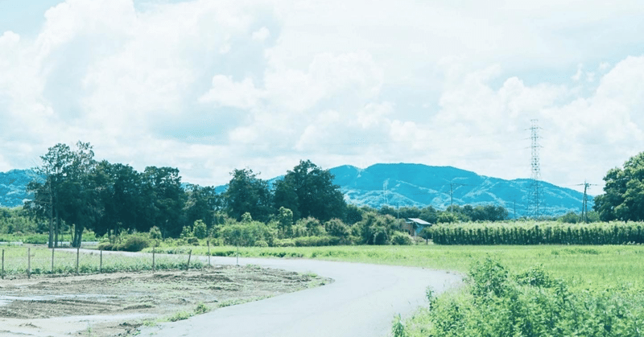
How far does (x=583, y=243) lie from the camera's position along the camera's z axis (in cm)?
6869

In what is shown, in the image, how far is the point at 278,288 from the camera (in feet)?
89.6

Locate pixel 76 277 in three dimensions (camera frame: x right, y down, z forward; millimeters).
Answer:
(-12832, 5689, 34406)

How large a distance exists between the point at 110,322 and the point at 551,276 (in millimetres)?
11625

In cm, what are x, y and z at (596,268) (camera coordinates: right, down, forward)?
(1246, 454, 2988)

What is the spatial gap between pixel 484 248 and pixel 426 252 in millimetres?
9521

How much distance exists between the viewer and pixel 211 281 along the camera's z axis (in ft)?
99.0

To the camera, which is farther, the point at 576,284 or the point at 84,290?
the point at 84,290

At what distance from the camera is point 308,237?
252 feet

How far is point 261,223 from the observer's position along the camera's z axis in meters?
76.5

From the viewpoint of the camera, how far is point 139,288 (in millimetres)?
27250

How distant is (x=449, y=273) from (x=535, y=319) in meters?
25.2

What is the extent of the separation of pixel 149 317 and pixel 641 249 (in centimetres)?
4566

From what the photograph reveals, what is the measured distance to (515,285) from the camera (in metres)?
13.1

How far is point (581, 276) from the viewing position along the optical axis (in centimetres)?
2322

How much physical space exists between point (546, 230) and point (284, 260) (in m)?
33.3

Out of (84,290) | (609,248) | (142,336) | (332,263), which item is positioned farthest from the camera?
(609,248)

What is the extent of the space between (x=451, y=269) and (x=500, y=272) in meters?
21.1

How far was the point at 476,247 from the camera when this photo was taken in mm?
64438

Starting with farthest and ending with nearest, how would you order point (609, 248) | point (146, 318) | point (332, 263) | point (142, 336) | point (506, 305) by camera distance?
1. point (609, 248)
2. point (332, 263)
3. point (146, 318)
4. point (142, 336)
5. point (506, 305)

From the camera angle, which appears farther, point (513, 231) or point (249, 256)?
point (513, 231)

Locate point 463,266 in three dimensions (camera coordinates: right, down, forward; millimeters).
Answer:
(8236, 5725, 38312)

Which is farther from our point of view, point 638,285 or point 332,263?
point 332,263
